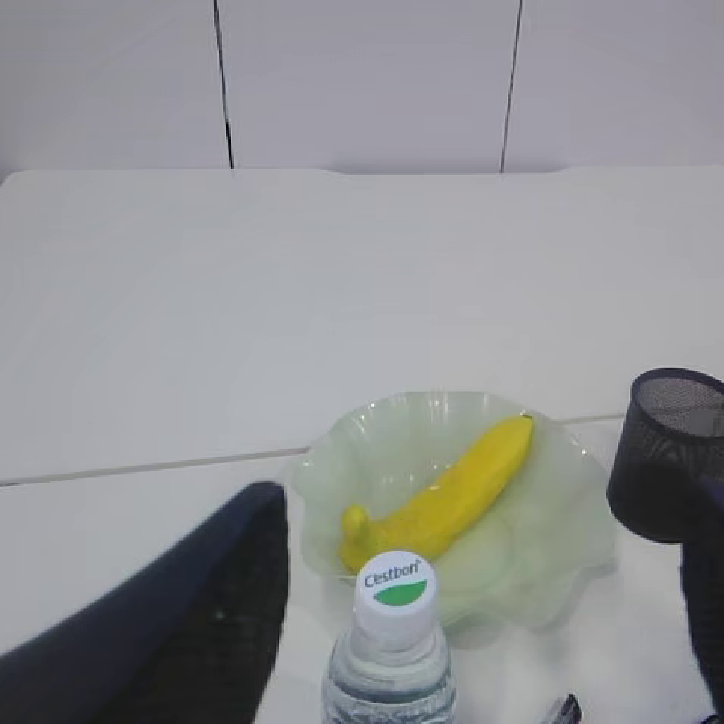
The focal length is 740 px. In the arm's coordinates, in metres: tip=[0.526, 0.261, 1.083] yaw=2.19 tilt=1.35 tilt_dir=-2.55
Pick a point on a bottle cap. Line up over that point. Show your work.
Bottle cap: at (394, 579)
Spot straight below the gripper: below the picture
Gap right in the picture ≈ -0.014 m
Gap up in the picture ≈ 0.107 m
Picture right, in the arm's axes = (cos(yaw), sin(yaw)) = (cos(2.19), sin(2.19)) = (-0.580, 0.814)
Picture up, in the arm's axes = (-sin(yaw), cos(yaw)) = (-0.814, -0.580)
Move = gap right · picture right + gap up · picture up = -0.014 · (-0.580, 0.814) + 0.107 · (-0.814, -0.580) = (-0.079, -0.073) m
Target = tip + move = (0.526, 0.261) + (-0.079, -0.073) = (0.447, 0.188) m
Distance to move = √((-0.079)² + (-0.073)²) = 0.108 m
Already lined up (within 0.02 m)? 0.108 ≥ 0.02, so no
